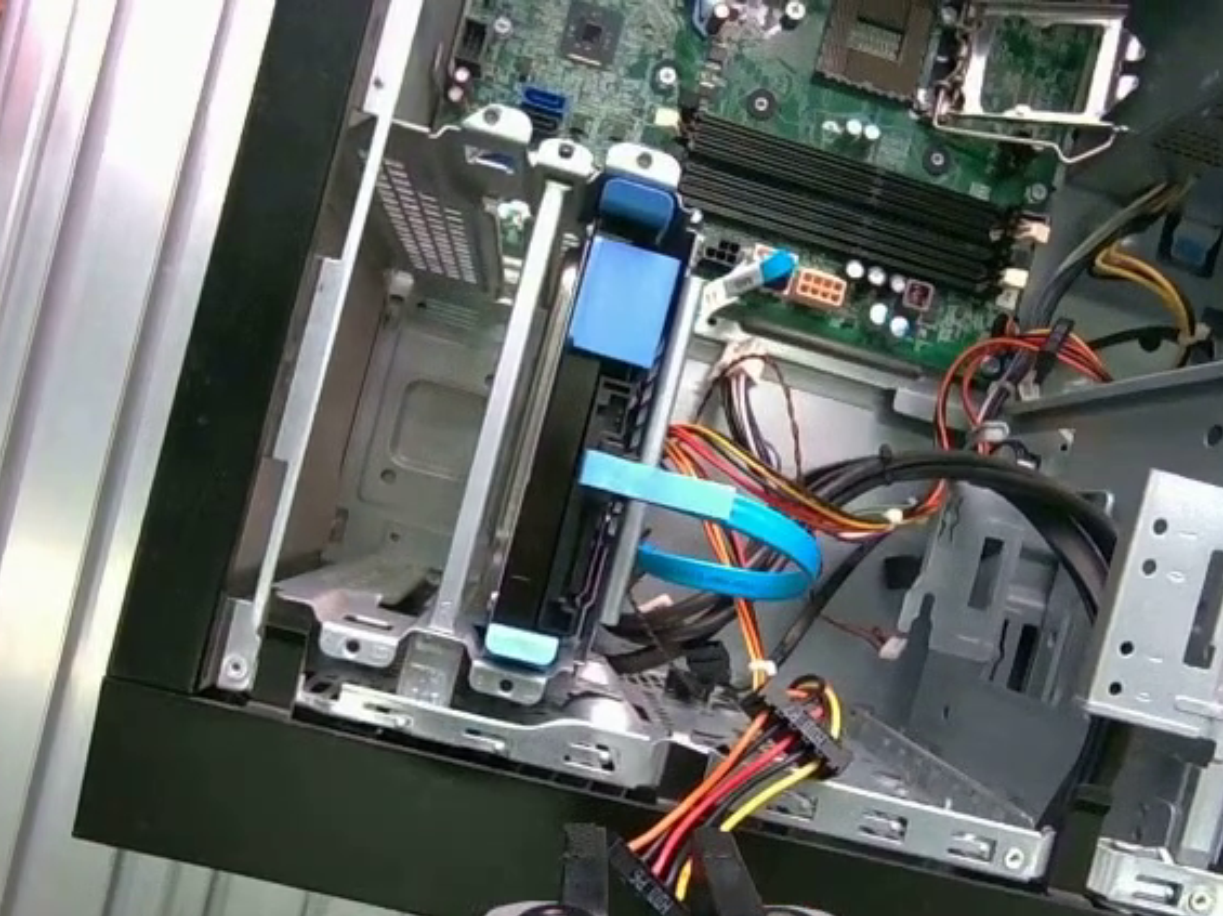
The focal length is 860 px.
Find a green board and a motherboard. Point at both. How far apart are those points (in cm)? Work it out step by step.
Green board: at (617, 98), depth ≈ 33.5 cm
Motherboard: at (786, 102), depth ≈ 34.0 cm
Difference in the image plane ≈ 6.8 cm
Depth difference = 34.0 − 33.5 = 0.5 cm
Straight-line distance = √(difference in the image plane² + depth difference²) = √(6.8² + 0.5²) = 6.8 cm
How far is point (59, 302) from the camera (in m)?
0.340
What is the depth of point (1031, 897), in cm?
19.3
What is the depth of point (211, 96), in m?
0.340
